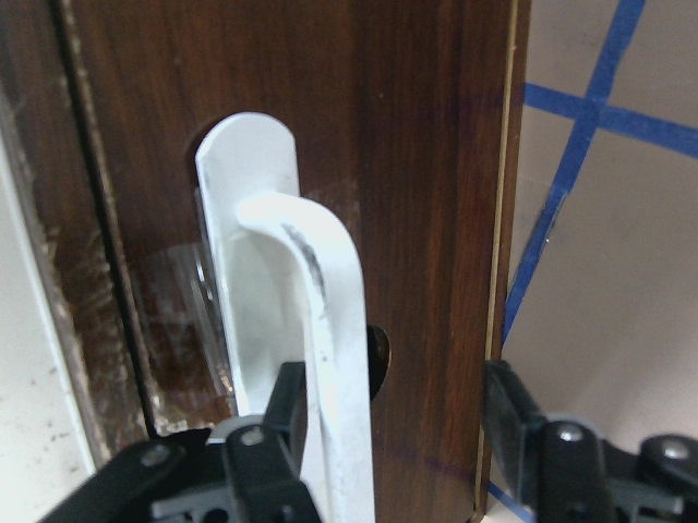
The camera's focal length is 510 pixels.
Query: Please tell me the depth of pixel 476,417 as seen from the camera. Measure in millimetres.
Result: around 286 mm
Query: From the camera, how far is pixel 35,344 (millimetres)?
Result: around 115 mm
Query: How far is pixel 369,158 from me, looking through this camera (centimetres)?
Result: around 17.1 cm
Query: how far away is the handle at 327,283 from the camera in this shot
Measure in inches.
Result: around 4.6 in
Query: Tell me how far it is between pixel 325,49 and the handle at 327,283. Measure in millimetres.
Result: around 72 mm
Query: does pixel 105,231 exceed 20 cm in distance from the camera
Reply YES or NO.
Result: NO
